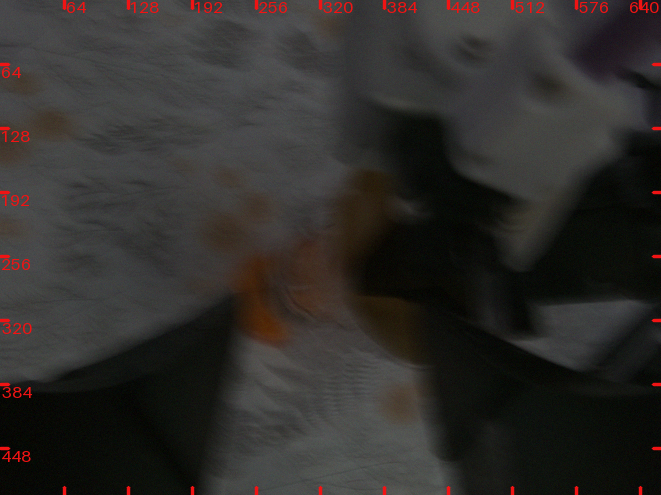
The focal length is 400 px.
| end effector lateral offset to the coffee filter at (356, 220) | right: 0.011 m |
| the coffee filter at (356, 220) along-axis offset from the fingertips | 0.023 m |
